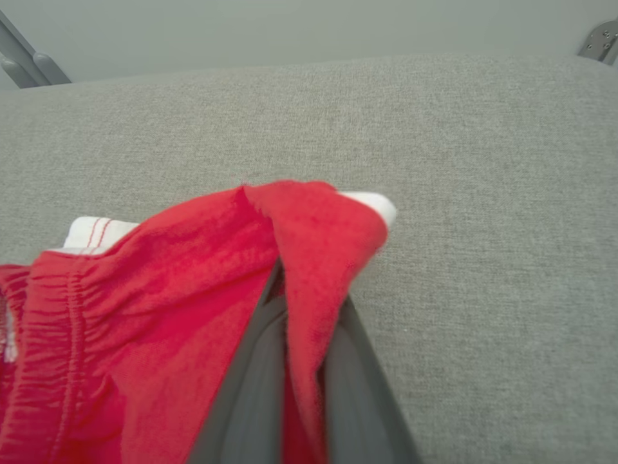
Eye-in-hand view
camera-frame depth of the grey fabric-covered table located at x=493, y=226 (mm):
137
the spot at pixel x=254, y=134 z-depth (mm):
165
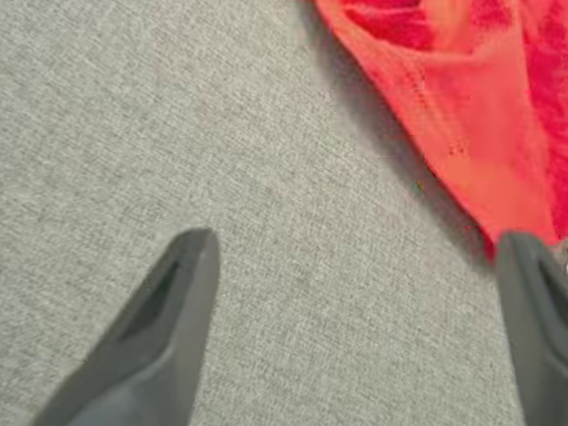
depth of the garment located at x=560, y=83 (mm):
288
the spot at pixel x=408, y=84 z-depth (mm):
251
